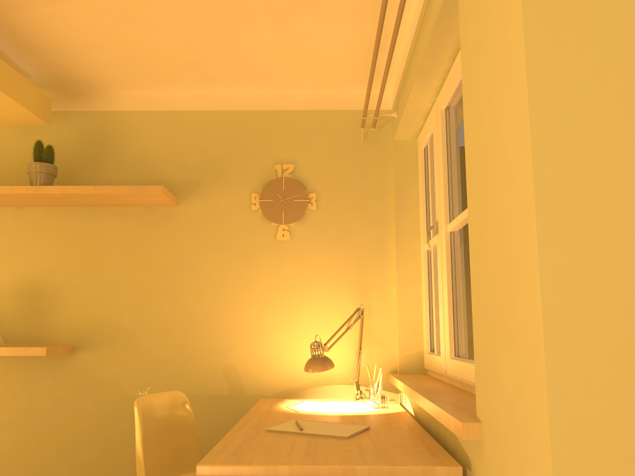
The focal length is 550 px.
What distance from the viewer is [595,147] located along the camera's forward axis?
1.00m

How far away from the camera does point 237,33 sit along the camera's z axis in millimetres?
2517

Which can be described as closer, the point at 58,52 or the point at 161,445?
the point at 161,445

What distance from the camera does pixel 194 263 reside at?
3.00m

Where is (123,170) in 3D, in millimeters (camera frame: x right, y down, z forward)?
(-1090, -382, 3094)

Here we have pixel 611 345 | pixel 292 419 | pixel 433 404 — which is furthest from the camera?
pixel 292 419

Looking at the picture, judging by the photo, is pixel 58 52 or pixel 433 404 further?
pixel 58 52

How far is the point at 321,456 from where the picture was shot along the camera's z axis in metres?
1.49

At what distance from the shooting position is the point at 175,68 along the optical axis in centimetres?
286

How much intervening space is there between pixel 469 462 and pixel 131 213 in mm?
2273

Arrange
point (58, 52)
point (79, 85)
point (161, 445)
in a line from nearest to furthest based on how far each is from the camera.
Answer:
point (161, 445)
point (58, 52)
point (79, 85)

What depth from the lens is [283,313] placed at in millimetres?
2947

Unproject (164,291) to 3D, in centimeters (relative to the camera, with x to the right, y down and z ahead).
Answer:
(-83, 29, 298)

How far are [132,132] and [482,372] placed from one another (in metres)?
2.50

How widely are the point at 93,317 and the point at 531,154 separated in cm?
259

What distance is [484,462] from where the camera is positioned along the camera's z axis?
4.29 feet

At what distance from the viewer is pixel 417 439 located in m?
1.73

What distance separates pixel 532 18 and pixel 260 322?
7.22ft

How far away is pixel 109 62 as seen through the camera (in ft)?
9.16

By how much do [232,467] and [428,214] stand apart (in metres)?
1.80

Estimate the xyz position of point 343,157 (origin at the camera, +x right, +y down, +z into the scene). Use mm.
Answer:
(144, -451, 3087)

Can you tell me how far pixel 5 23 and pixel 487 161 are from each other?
7.44ft

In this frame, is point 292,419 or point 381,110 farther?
point 381,110
